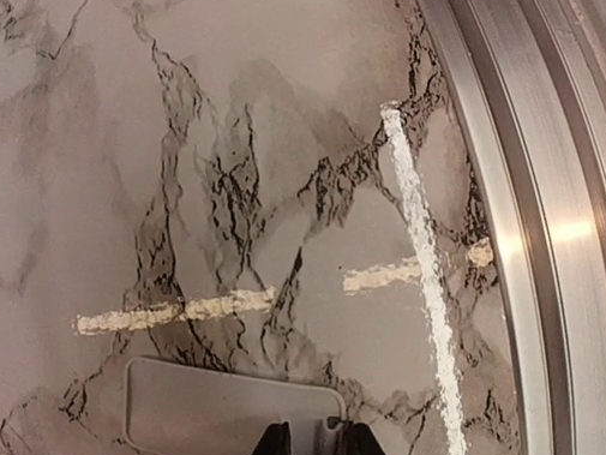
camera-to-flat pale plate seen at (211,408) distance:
0.100 meters
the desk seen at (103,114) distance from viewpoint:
0.113 meters
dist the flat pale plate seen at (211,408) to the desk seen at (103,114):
0.092 meters
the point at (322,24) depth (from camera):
0.115 meters
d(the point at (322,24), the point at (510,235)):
0.085 meters
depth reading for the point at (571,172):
0.107 meters
